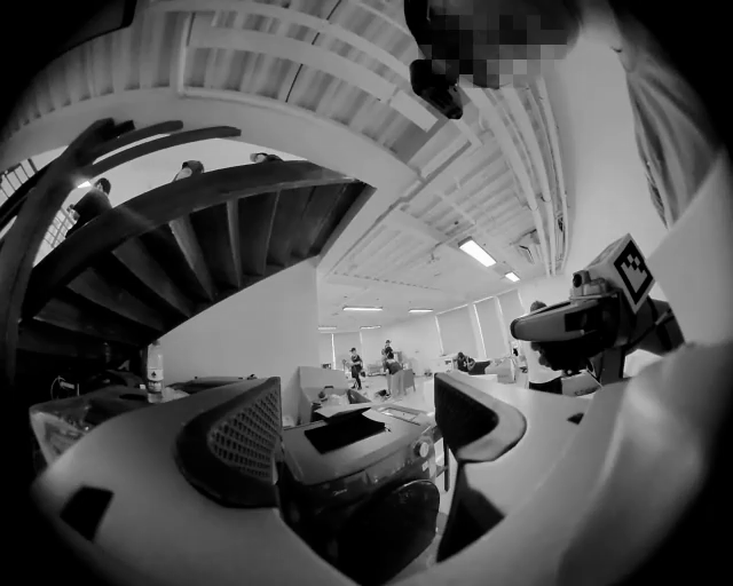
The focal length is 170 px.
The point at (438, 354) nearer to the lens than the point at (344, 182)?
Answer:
no
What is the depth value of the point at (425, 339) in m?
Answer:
The depth of the point at (425, 339) is 6.3 metres.
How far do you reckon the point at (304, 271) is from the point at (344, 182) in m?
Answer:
The real-world distance between the point at (304, 271) and the point at (344, 182) is approximately 1.3 metres.
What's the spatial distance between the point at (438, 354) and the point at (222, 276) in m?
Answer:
The Euclidean distance from the point at (438, 354) to the point at (222, 276) measures 6.5 metres.
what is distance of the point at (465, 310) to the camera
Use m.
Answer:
The camera is separated from the point at (465, 310) by 5.5 metres.
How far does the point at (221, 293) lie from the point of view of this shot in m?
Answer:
The photo places the point at (221, 293) at a depth of 1.4 metres.
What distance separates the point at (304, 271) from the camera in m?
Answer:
Seen from the camera, the point at (304, 271) lies at a depth of 2.0 metres.
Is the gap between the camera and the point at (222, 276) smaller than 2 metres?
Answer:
yes
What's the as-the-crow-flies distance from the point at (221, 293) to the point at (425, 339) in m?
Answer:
Between the point at (221, 293) and the point at (425, 339), the distance is 6.5 metres.
